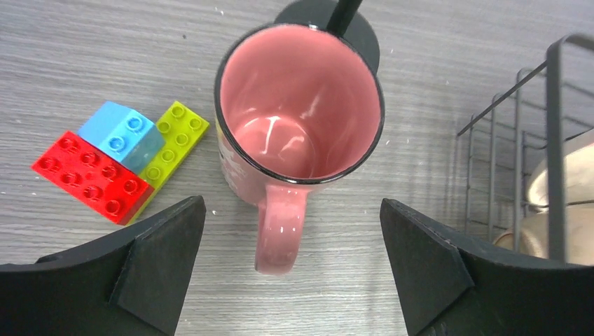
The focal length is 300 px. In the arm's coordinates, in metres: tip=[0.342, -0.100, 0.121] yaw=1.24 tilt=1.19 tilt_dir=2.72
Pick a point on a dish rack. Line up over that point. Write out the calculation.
Dish rack: at (549, 148)
Going straight down, the gripper lands at: (290, 206)
Error right in the image ≈ 0.164 m
Error up in the image ≈ 0.040 m
Image right, in the arm's axes = (cos(yaw), sin(yaw)) = (cos(1.24), sin(1.24)) = (0.325, 0.946)
Image up, in the arm's axes = (-sin(yaw), cos(yaw)) = (-0.946, 0.325)
Move = error right * image right + error up * image up = 0.164 * (0.325, 0.946) + 0.040 * (-0.946, 0.325) = (0.015, 0.168) m
Target = tip + move = (0.342, -0.100) + (0.015, 0.168) = (0.357, 0.068) m
Distance to move = sqrt(0.015^2 + 0.168^2) = 0.169 m
Lined up to begin with (within 0.02 m)? 0.169 >= 0.02, so no
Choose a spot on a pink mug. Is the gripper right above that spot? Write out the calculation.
Pink mug: at (300, 98)
Going straight down, the gripper lands at: (290, 206)
Error right in the image ≈ 0.016 m
Error up in the image ≈ 0.086 m
Image right, in the arm's axes = (cos(yaw), sin(yaw)) = (cos(1.24), sin(1.24)) = (0.325, 0.946)
Image up, in the arm's axes = (-sin(yaw), cos(yaw)) = (-0.946, 0.325)
Move = error right * image right + error up * image up = 0.016 * (0.325, 0.946) + 0.086 * (-0.946, 0.325) = (-0.076, 0.043) m
Target = tip + move = (0.342, -0.100) + (-0.076, 0.043) = (0.266, -0.057) m
Distance to move = sqrt((-0.076)^2 + 0.043^2) = 0.087 m
Lined up (within 0.02 m)? 0.087 >= 0.02, so no
